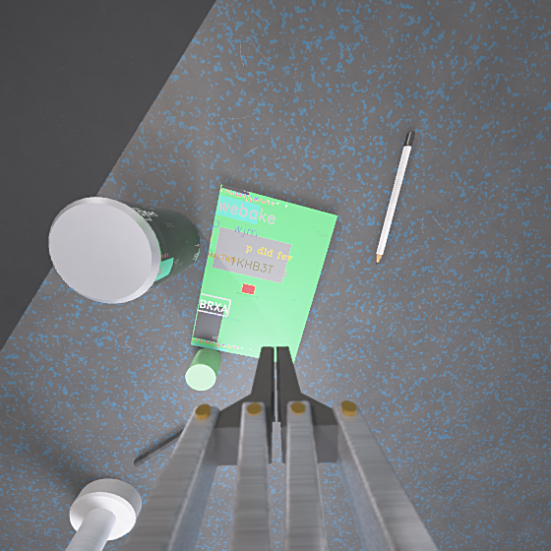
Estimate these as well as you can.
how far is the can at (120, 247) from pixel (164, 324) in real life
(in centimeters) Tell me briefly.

roughly 16 cm

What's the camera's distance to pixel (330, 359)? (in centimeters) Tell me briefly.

About 30 cm.

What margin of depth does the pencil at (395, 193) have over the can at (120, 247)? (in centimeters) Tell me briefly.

Roughly 10 cm.

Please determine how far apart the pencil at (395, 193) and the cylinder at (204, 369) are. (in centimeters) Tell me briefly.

About 29 cm, straight-line.

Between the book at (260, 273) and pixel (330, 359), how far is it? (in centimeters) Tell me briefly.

15 cm or so.

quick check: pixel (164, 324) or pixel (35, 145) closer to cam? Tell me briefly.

Closer: pixel (164, 324)

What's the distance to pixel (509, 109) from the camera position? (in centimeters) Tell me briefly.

25 cm or so.

